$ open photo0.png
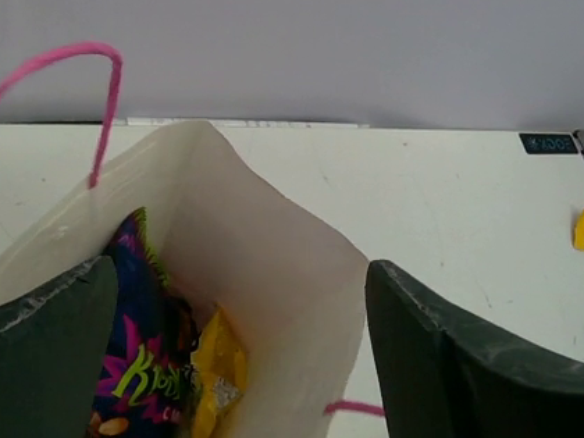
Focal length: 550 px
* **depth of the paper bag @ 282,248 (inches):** 11.5
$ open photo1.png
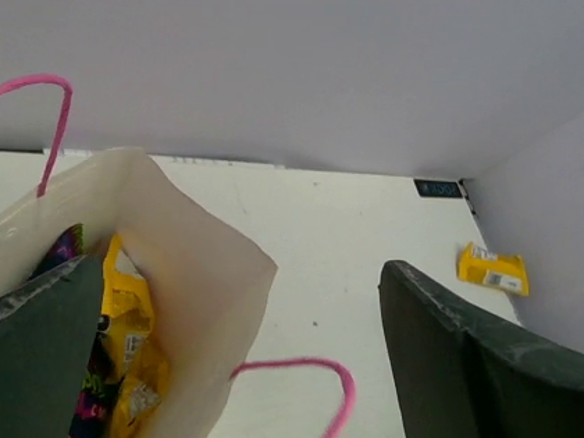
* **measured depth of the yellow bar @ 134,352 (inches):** 17.2
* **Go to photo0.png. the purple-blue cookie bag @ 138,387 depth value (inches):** 13.4
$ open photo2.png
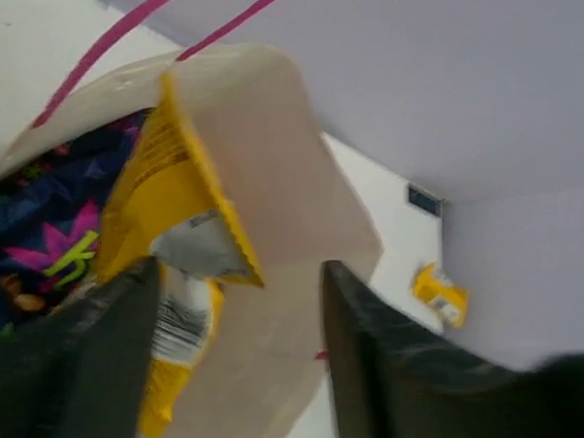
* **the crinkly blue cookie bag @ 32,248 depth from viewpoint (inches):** 11.7
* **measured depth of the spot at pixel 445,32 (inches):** 20.6
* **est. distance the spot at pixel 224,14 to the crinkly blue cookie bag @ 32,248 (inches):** 12.5
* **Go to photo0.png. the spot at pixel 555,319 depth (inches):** 26.5
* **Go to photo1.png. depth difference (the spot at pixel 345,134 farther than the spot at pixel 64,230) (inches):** 14.6
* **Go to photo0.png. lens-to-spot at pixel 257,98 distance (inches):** 22.7
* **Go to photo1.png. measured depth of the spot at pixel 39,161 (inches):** 22.3
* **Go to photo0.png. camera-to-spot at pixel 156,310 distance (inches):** 13.9
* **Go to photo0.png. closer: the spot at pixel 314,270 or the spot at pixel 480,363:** spot at pixel 480,363
